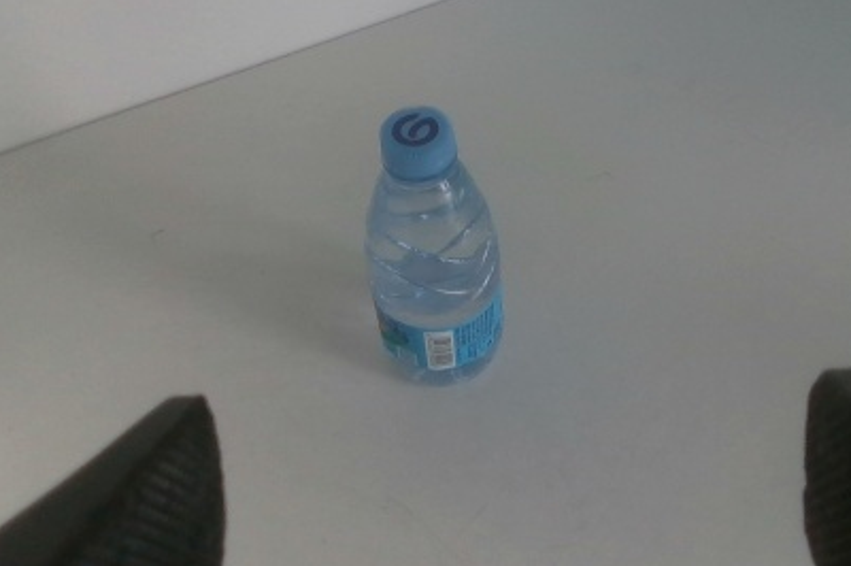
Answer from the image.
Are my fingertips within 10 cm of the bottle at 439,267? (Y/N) N
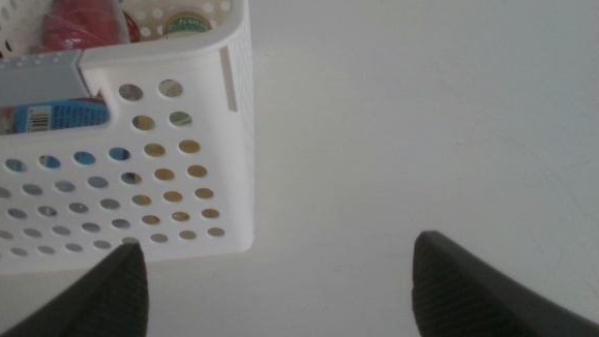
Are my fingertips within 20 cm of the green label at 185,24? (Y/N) N
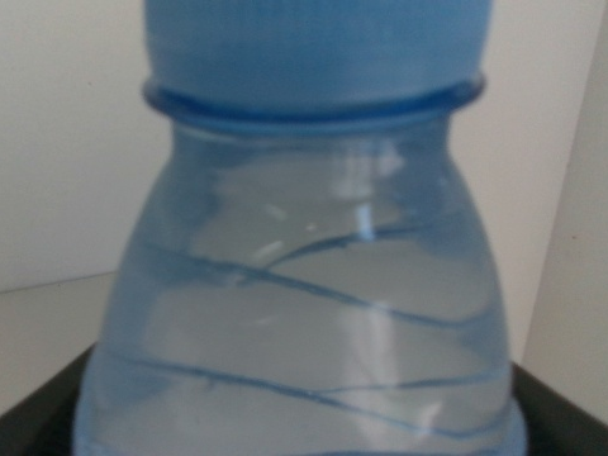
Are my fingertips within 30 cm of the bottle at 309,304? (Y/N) Y
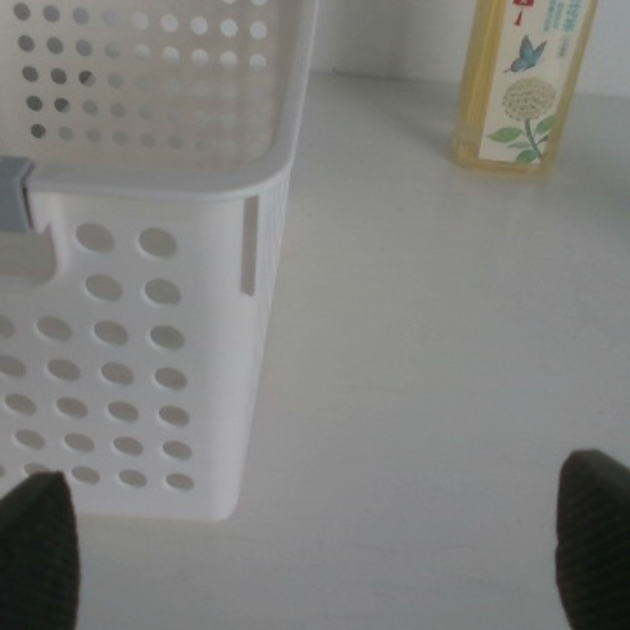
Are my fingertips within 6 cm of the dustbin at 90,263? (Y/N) N
